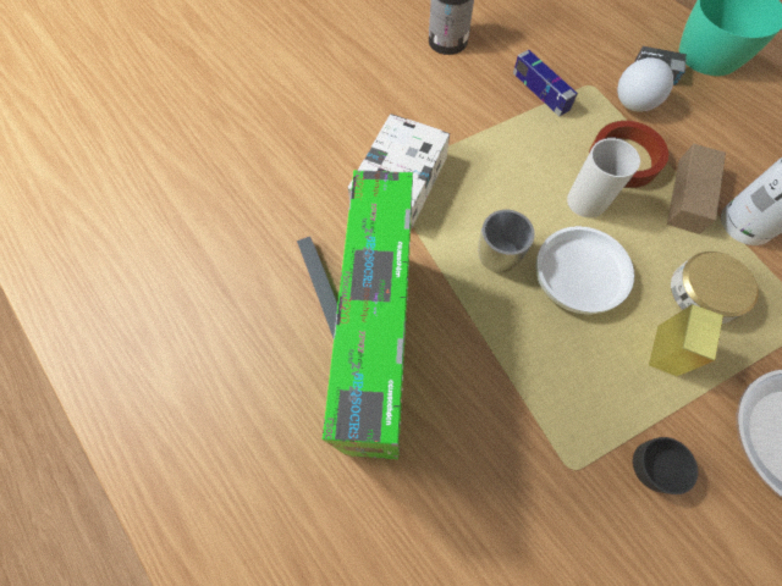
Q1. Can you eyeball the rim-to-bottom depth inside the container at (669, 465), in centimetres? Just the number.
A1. 2.0

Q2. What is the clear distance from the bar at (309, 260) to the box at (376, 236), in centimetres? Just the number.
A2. 0.9

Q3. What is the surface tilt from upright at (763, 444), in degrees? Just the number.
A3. 90

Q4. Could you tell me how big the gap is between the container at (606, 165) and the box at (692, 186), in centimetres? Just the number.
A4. 7.8

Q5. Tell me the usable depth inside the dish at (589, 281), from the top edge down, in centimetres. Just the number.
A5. 1.7

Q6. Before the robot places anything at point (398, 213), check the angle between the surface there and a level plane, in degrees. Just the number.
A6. 0

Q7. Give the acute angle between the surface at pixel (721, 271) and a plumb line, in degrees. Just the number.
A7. 90

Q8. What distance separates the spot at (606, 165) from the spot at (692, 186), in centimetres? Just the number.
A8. 11.2

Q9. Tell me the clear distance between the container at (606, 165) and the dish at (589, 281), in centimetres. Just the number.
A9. 3.0

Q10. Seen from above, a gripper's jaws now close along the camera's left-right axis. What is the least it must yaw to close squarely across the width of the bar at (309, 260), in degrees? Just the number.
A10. 20

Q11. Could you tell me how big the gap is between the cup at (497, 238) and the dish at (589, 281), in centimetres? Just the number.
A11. 1.5

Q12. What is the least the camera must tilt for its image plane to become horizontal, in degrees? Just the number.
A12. 23

